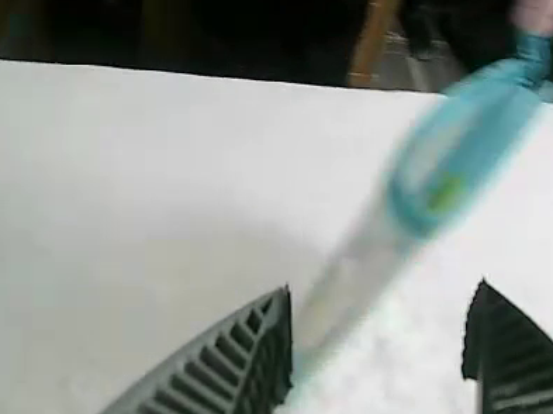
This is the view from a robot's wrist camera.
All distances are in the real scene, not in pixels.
Between the spot at (418, 47) and the spot at (505, 207), the distance is 1859 millimetres.
The distance from the camera to the spot at (192, 2) is 1405 millimetres.
The spot at (16, 164) is at a depth of 483 millimetres.
The range from the camera to the spot at (217, 133) is 532 millimetres.
Along the camera's viewing axis, the spot at (66, 169) is 485 millimetres out.
The z-distance from the camera to the spot at (505, 207) is 507 millimetres.
The spot at (418, 47) lies at roughly 2243 millimetres from the camera.
